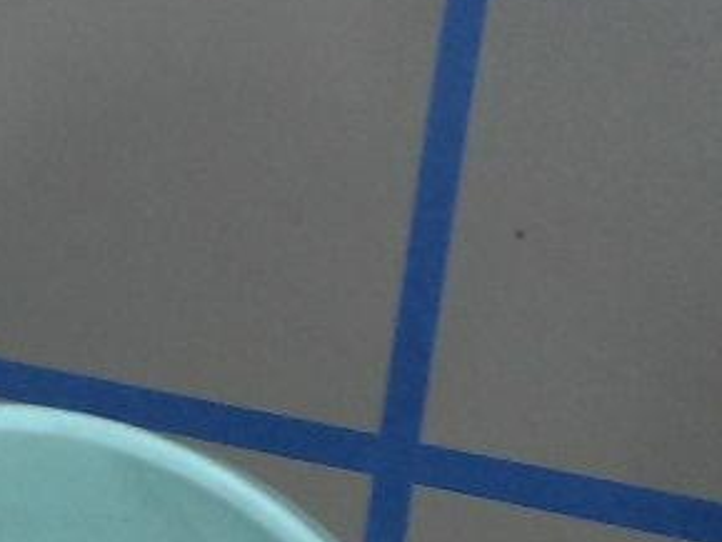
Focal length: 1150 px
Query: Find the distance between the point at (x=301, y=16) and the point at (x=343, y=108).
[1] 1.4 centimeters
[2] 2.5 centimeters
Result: 2
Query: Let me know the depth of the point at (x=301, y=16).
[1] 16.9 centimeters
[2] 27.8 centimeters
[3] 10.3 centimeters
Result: 2
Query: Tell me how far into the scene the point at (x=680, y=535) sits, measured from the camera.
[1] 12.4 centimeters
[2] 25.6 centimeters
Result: 2
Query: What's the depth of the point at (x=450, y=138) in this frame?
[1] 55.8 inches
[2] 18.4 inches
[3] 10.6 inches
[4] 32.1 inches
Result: 3
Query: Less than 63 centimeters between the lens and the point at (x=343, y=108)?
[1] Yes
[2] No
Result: 1
